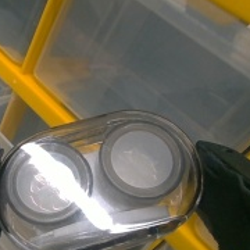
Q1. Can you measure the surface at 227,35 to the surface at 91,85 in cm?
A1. 6.9

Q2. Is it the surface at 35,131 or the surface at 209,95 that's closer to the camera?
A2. surface at 209,95

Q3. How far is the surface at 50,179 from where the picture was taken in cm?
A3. 7.7

